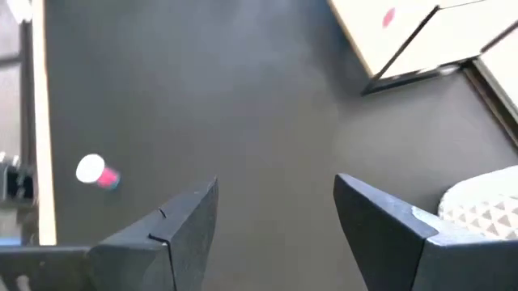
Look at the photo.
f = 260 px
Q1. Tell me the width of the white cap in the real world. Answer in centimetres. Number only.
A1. 2.8

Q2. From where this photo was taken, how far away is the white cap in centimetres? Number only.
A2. 30.6

